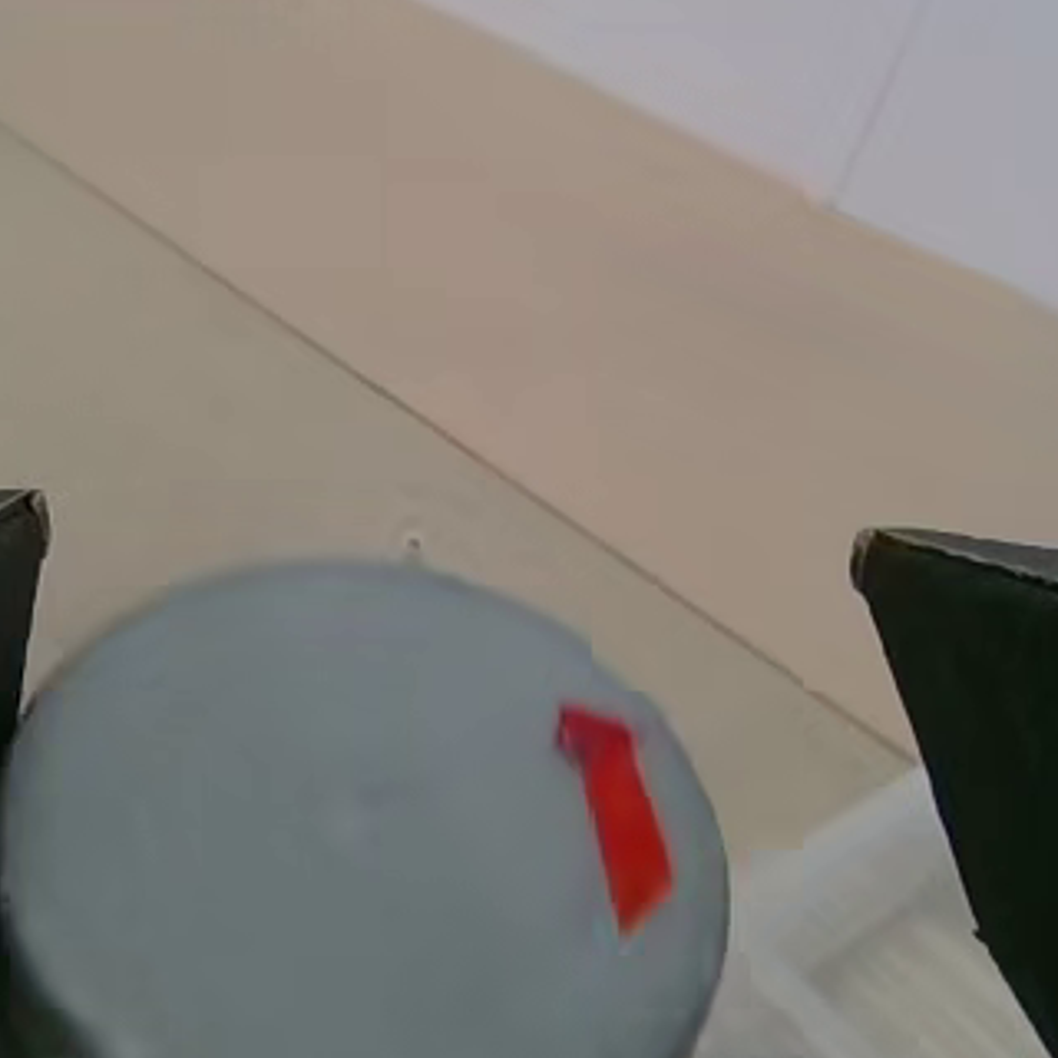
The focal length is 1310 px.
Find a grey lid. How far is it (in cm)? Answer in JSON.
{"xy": [358, 838], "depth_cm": 7.2}
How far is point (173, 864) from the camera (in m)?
0.070
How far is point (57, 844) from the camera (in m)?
0.071
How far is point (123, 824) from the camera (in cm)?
7.2
